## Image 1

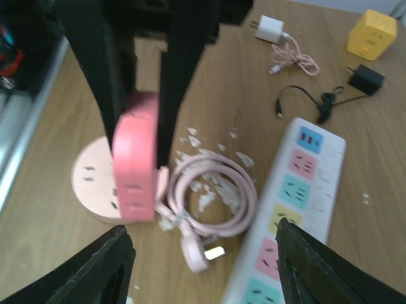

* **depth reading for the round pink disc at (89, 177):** 10 inches
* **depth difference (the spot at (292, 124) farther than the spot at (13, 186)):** 3 inches
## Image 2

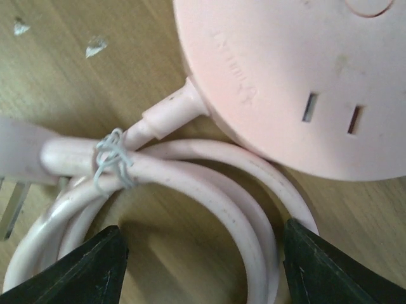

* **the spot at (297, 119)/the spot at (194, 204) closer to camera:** The spot at (297, 119)
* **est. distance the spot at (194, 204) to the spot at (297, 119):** 2 inches
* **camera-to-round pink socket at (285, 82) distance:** 3 inches
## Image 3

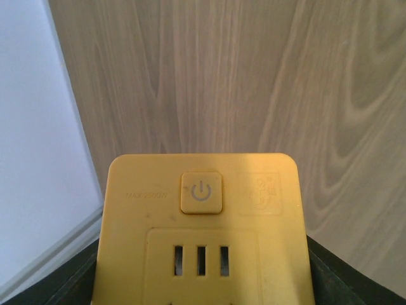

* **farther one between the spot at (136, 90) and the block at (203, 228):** The spot at (136, 90)
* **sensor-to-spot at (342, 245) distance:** 8 inches
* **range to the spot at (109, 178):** 3 inches
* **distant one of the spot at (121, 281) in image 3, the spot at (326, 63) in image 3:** The spot at (326, 63) in image 3
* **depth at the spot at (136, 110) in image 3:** 10 inches
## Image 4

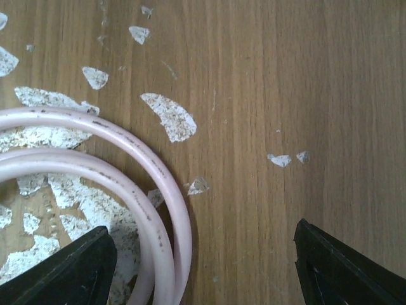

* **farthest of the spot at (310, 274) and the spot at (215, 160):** The spot at (215, 160)
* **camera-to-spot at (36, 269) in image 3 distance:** 13 inches
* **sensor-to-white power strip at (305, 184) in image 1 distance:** 12 inches
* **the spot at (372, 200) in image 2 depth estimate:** 4 inches
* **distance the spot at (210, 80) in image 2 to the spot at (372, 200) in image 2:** 3 inches
